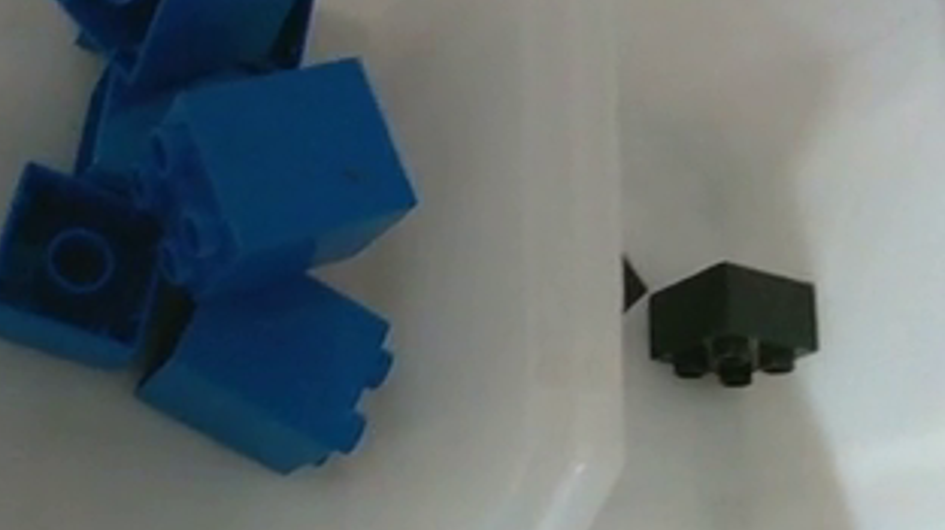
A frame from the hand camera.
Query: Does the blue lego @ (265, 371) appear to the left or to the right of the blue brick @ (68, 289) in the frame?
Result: Right
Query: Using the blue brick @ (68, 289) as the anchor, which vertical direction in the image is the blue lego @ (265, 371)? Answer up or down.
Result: Down
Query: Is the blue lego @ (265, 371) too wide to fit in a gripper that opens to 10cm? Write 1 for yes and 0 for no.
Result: 0
